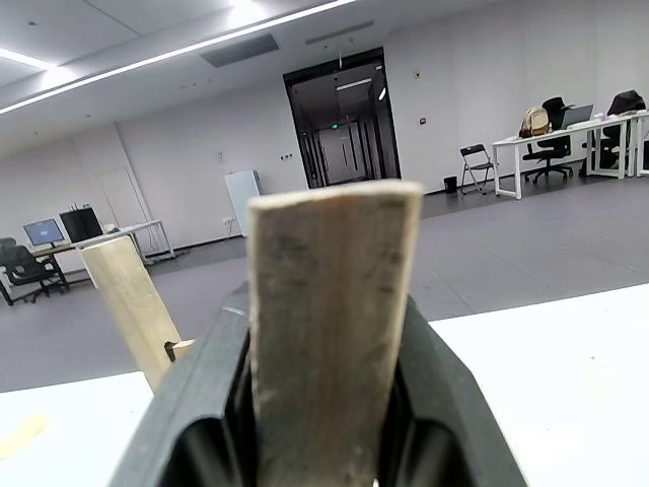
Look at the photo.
camera depth of the spot at (643, 364) - 27.6 cm
viewer distance to the spot at (588, 413) - 24.5 cm
closer to camera (the spot at (562, 359) vs the spot at (567, 411)) - the spot at (567, 411)
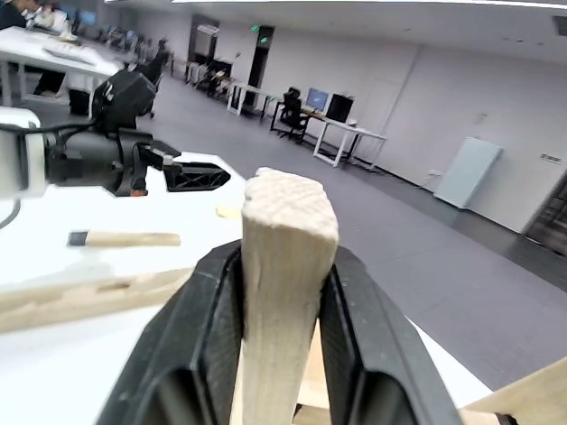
camera depth of the spot at (265, 284) - 7.5 cm
viewer distance to the spot at (209, 304) - 6.0 cm
closer to camera (the spot at (147, 303) vs the spot at (80, 171)) - the spot at (80, 171)
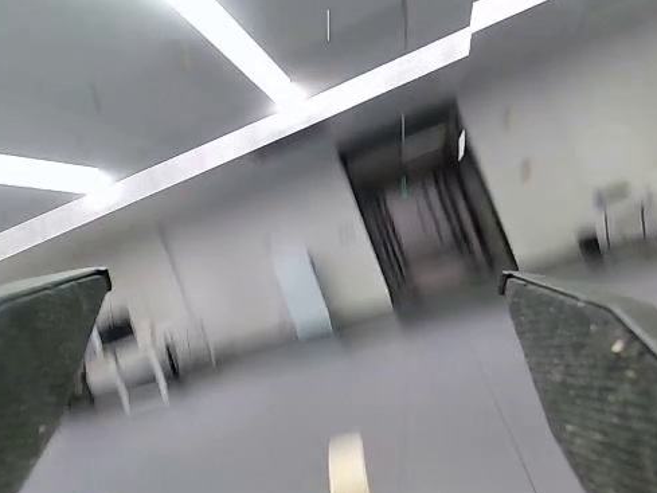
camera depth of the spot at (547, 335) - 8.0 cm
viewer distance to the spot at (3, 340) - 5.9 cm
closer to camera (the spot at (8, 388) vs the spot at (527, 329)) - the spot at (8, 388)
